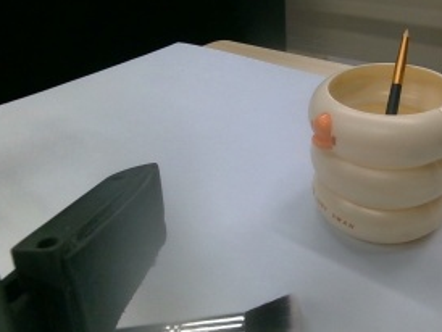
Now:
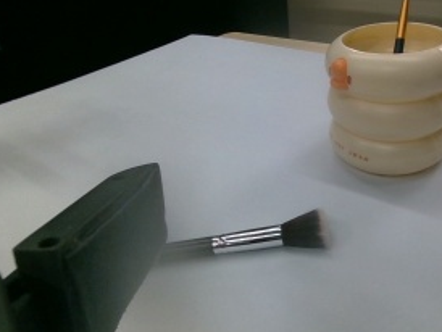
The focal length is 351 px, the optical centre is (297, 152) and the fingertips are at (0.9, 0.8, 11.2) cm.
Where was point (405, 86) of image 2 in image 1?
[399, 152]
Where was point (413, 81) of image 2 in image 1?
[409, 147]
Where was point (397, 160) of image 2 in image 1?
[387, 229]
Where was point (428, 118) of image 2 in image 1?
[424, 186]
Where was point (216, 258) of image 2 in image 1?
out of view
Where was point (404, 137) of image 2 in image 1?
[395, 206]
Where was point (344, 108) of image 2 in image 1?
[328, 167]
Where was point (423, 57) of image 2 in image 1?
[421, 119]
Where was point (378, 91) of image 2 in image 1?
[366, 155]
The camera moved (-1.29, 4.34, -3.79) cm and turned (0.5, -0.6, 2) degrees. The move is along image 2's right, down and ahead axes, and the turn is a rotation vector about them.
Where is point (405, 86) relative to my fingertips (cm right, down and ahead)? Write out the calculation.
Same point in image 1: (399, 152)
Lens distortion: small
Without the rotation = (399, 152) rotated by (-0.5, 0.6, -2) degrees = (403, 151)
Parallax in y = 151 - 86 = 65 px
Pixels from centre = 151 - 152 = -1 px
Depth = (focal length · move down - pixels from centre · move ahead) / parallax = (351 · 4.34 - (-1) · (-3.79)) / 65 = (1523.34 - 3.79) / 65 = 1519.55 / 65 = 23.4 cm
Right of the camera = (x - centre x) · depth / focal length = (405 - 297) · 23.4 / 351 = 7.2 cm
Down from the camera = (y - centre y) · depth / focal length = (86 - 152) · 23.4 / 351 = -4.4 cm
From the fingertips = (right, down, depth) - fingertips = (7.2, -4.4, 23.4) - (0.9, 0.8, 11.2) = (6.3, -5.2, 12.2) cm
Between the fingers? no
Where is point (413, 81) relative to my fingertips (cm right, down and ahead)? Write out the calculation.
Same point in image 1: (409, 147)
Lens distortion: small
Without the rotation = (409, 147) rotated by (-0.5, 0.6, -2) degrees = (413, 146)
Parallax in y = 146 - 81 = 65 px
Pixels from centre = 146 - 152 = -6 px
Depth = (focal length · move down - pixels from centre · move ahead) / parallax = (351 · 4.34 - (-6) · (-3.79)) / 65 = (1523.34 - 22.74) / 65 = 1500.6 / 65 = 23.1 cm
Right of the camera = (x - centre x) · depth / focal length = (413 - 297) · 23.1 / 351 = 7.6 cm
Down from the camera = (y - centre y) · depth / focal length = (81 - 152) · 23.1 / 351 = -4.7 cm
From the fingertips = (right, down, depth) - fingertips = (7.6, -4.7, 23.1) - (0.9, 0.8, 11.2) = (6.7, -5.5, 11.9) cm
Between the fingers? no
